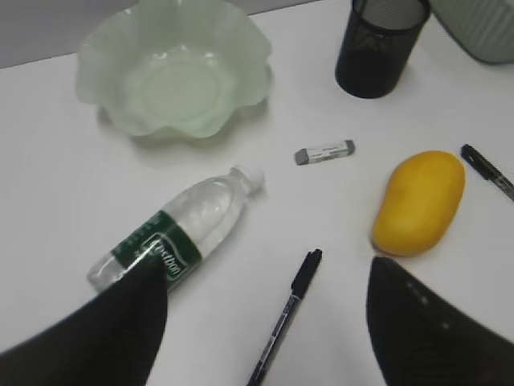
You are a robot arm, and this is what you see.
Question: What's the physical length of the mango (mm)? Answer in a sentence.
Answer: In real life, the mango is about 105 millimeters long.

